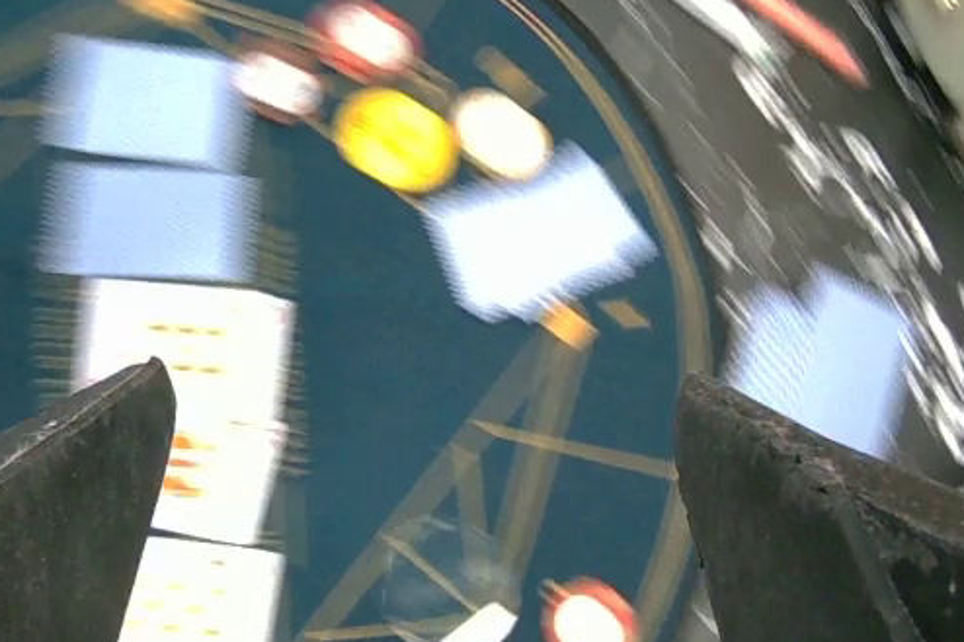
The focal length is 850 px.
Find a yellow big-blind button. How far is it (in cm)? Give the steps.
Pixel: (395, 139)
Edges: (340, 109), (454, 172)
Span in pixels = sqrt((454 - 340)**2 + (172 - 109)**2) = 130 px
Real span ~ 7.3 cm
Depth = focal length * real span / span in pixels = 850 * 7.3 / 130 = 47.7 cm
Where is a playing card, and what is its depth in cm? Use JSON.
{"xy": [194, 637], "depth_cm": 40.5}
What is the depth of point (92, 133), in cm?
45.4
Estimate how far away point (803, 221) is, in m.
0.486
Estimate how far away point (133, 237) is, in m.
0.441
